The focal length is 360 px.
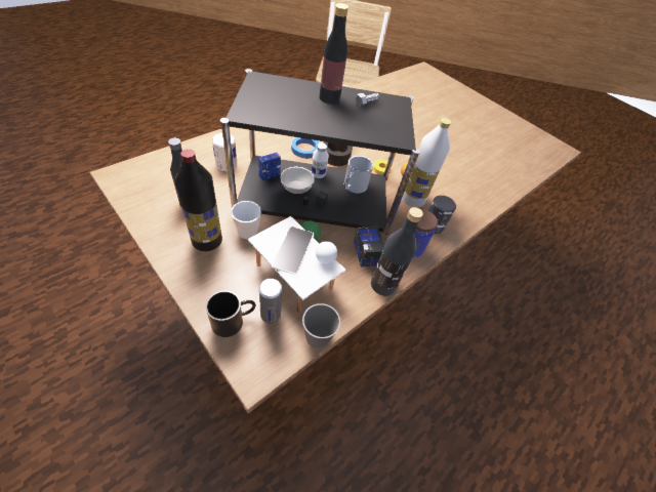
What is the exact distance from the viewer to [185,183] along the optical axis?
85.1cm

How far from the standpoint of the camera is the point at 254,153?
50.79 inches

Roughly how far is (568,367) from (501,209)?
1160 millimetres

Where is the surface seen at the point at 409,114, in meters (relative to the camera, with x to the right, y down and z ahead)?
(0.230, -0.373, 1.025)

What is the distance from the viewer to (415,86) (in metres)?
1.805

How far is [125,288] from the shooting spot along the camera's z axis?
6.151 feet

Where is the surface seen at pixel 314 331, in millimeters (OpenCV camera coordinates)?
(-35, 218, 922)

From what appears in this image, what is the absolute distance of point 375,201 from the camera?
123.0 cm

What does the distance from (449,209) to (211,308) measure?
742 millimetres

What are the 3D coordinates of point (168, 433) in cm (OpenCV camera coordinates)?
(-65.8, 77.2, 149.6)

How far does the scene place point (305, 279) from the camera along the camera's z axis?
35.33 inches

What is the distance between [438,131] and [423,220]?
26.9 centimetres

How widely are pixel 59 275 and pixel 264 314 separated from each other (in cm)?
158.1

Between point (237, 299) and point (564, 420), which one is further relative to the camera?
point (564, 420)

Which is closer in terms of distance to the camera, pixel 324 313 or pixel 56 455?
pixel 324 313

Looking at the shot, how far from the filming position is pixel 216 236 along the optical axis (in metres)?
1.019

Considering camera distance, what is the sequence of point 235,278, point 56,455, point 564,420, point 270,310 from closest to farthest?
point 270,310 < point 235,278 < point 56,455 < point 564,420

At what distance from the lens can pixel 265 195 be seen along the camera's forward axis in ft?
3.886

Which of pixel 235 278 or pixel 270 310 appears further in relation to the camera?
pixel 235 278

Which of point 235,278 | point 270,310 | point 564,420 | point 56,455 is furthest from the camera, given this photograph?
point 564,420

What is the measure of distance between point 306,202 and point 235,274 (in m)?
0.331

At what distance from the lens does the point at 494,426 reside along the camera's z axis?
166.9cm

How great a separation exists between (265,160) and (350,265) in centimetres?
43.9
